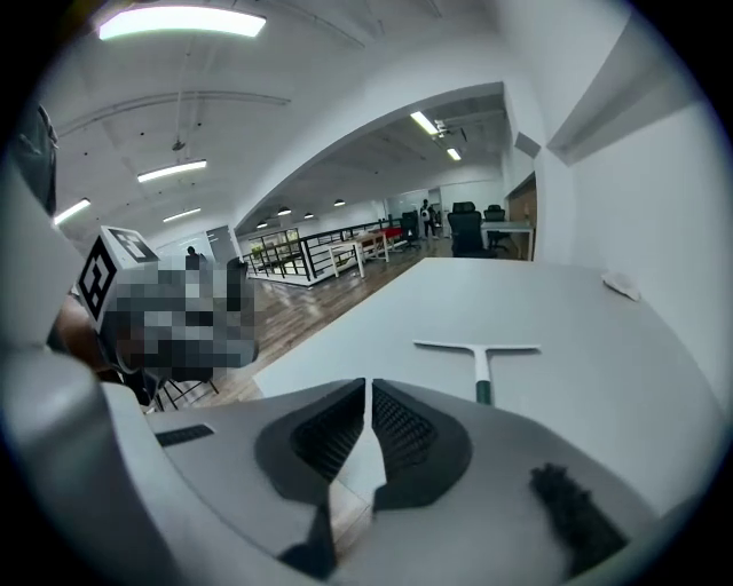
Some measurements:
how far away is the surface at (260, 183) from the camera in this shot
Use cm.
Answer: Estimated at 310.1 cm.
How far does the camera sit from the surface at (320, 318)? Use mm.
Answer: Roughly 2137 mm from the viewpoint.
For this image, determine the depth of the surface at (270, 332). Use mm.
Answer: 2033 mm.
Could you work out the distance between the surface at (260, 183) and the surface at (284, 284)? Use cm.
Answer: Approximately 245.3 cm.
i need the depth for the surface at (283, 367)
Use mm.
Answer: Its depth is about 350 mm.
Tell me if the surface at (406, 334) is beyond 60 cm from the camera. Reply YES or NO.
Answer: NO
